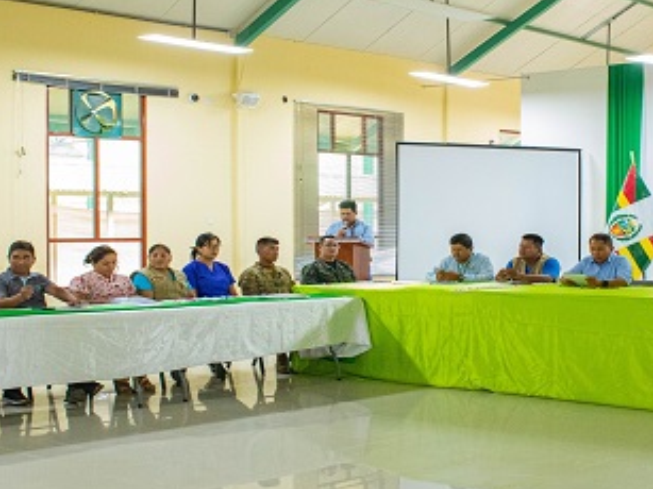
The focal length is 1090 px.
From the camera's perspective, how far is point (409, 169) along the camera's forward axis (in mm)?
9350

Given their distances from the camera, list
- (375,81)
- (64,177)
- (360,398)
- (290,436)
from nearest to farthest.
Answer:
(290,436)
(360,398)
(64,177)
(375,81)

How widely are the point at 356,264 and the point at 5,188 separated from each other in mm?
3017

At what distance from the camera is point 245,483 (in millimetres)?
4387

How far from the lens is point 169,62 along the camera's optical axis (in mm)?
10329

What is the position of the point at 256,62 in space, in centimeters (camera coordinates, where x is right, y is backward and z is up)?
(-69, -1097, 181)

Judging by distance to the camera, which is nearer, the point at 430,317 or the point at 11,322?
the point at 11,322

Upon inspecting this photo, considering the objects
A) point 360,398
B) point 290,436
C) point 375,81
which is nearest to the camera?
point 290,436

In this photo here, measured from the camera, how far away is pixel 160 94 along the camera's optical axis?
10270 millimetres

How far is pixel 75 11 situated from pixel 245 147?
2.14 meters

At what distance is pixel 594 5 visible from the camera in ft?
39.7

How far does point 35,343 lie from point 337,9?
6.11m

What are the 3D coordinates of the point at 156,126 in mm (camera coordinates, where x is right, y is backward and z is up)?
(-1562, -10240, 1089)

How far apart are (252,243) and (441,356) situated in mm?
4438

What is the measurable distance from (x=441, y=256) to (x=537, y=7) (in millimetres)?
3521

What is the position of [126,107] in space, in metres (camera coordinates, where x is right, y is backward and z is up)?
(-1.80, -10.06, 1.24)

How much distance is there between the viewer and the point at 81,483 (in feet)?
14.7

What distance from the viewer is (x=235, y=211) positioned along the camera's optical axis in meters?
10.8

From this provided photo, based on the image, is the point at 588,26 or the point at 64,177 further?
the point at 588,26

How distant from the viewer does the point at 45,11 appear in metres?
9.48

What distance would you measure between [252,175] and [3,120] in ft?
8.55

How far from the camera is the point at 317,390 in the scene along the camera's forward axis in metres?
6.87

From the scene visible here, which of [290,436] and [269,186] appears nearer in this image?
[290,436]
